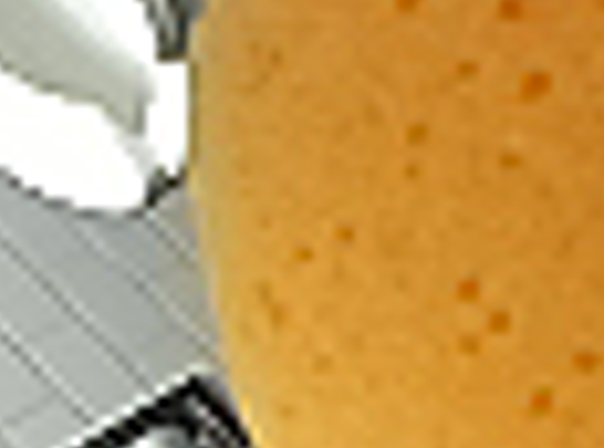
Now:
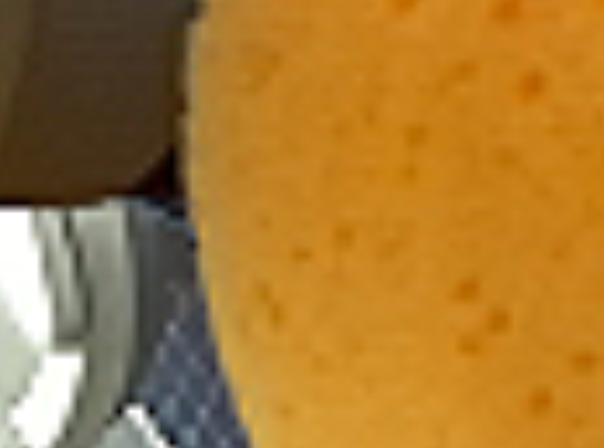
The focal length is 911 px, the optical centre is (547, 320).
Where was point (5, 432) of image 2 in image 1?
[139, 153]
